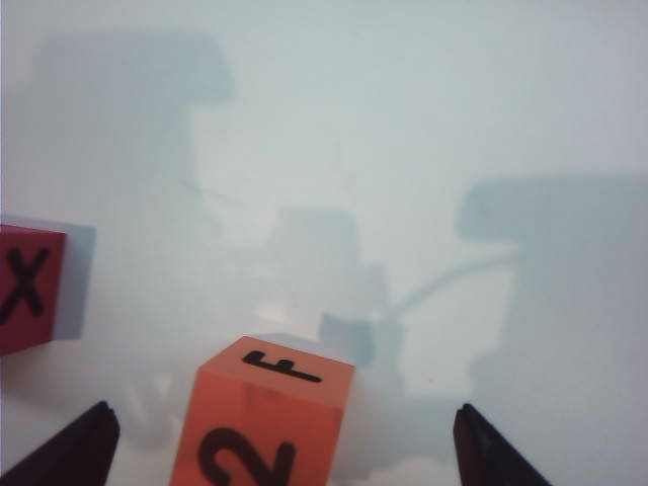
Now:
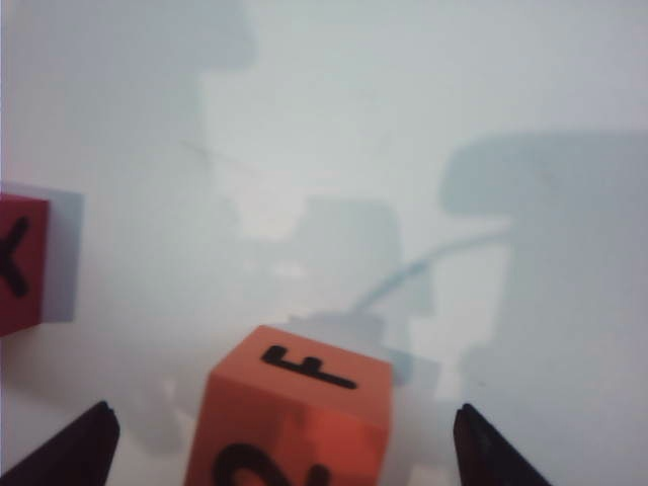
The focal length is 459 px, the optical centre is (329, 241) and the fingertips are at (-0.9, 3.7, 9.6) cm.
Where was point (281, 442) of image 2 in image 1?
[255, 425]
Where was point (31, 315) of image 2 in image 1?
[44, 333]
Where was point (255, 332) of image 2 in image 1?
[239, 341]
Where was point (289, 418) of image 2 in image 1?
[262, 404]
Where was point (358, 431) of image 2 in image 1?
[319, 413]
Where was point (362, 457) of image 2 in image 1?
[322, 434]
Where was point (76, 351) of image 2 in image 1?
[82, 364]
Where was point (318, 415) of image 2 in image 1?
[287, 401]
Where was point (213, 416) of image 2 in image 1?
[199, 406]
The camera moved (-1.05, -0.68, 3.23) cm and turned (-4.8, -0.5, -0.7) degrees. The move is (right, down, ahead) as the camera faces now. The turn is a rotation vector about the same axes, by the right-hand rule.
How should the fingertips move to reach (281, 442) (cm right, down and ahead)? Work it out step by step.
Match in image 1: (255, 425)
Lens distortion: small
Corrected for the turn = (255, 425) rotated by (4.8, 0.5, 0.7) degrees = (259, 381)
Parallax in y = 381 - 442 = -61 px
Pixels from centre = 381 - 241 = 140 px
Depth = (focal length * move down - pixels from centre * move ahead) / parallax = (459 * (-0.68) - 140 * 3.23) / (-61) = (-312.12 - 452.2) / (-61) = -764.32 / (-61) = 12.5 cm
Right of the camera = (x - centre x) * depth / focal length = (281 - 329) * 12.5 / 459 = -1.3 cm
Down from the camera = (y - centre y) * depth / focal length = (442 - 241) * 12.5 / 459 = 5.5 cm
From the fingertips = (right, down, depth) - fingertips = (-1.3, 5.5, 12.5) - (-0.9, 3.7, 9.6) = (-0.4, 1.8, 2.9) cm
Between the fingers? no
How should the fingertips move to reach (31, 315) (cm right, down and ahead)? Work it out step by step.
Match in image 1: (44, 333)
Lens distortion: small
Corrected for the turn = (44, 333) rotated by (4.8, 0.5, 0.7) degrees = (52, 290)
Parallax in y = 290 - 315 = -25 px
Pixels from centre = 290 - 241 = 49 px
Depth = (focal length * move down - pixels from centre * move ahead) / parallax = (459 * (-0.68) - 49 * 3.23) / (-25) = (-312.12 - 158.27) / (-25) = -470.39 / (-25) = 18.8 cm
Right of the camera = (x - centre x) * depth / focal length = (31 - 329) * 18.8 / 459 = -12.2 cm
Down from the camera = (y - centre y) * depth / focal length = (315 - 241) * 18.8 / 459 = 3.0 cm
From the fingertips = (right, down, depth) - fingertips = (-12.2, 3.0, 18.8) - (-0.9, 3.7, 9.6) = (-11.3, -0.7, 9.2) cm
Between the fingers? no
